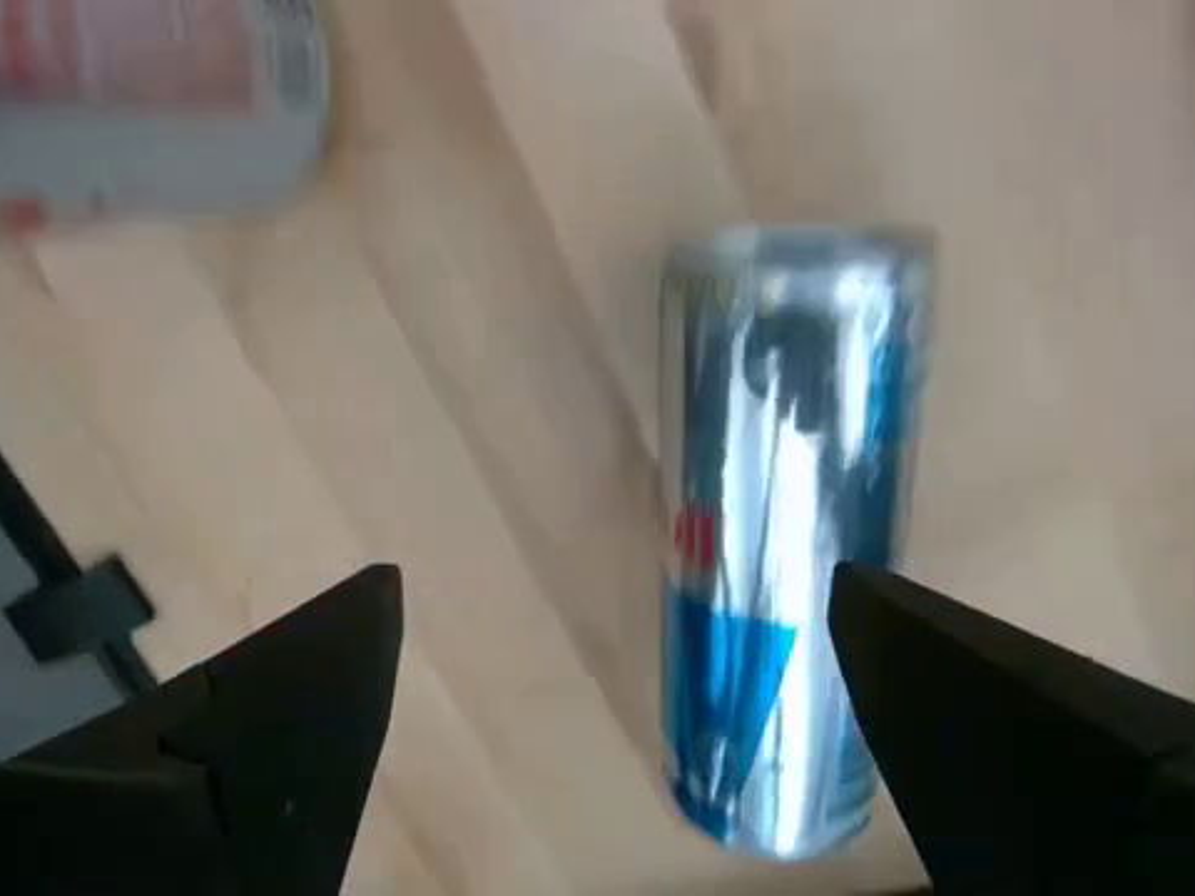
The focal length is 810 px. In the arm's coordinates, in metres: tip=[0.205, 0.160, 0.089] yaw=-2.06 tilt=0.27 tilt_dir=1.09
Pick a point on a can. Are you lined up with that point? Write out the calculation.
Can: pixel (795, 312)
Where the gripper would land: (680, 454)
Error right in the picture ≈ 0.018 m
Error up in the picture ≈ 0.029 m
Picture right, in the arm's axes = (cos(yaw), sin(yaw)) = (cos(-2.06), sin(-2.06)) = (-0.470, -0.883)
Picture up, in the arm's axes = (-sin(yaw), cos(yaw)) = (0.883, -0.470)
Move = error right * picture right + error up * picture up = 0.018 * (-0.470, -0.883) + 0.029 * (0.883, -0.470) = (0.017, -0.030) m
Target = tip + move = (0.205, 0.160) + (0.017, -0.030) = (0.222, 0.130) m
Length of the move = sqrt(0.017^2 + (-0.030)^2) = 0.034 m
Lined up (within 0.02 m)? 0.034 >= 0.02, so no
